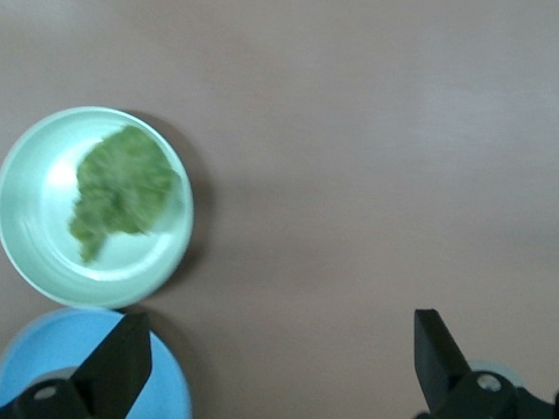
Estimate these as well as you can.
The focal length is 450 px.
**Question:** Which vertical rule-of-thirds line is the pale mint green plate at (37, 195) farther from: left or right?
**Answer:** right

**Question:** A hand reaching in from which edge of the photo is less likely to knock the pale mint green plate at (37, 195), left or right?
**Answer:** right

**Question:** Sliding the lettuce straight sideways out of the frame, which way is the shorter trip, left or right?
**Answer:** left

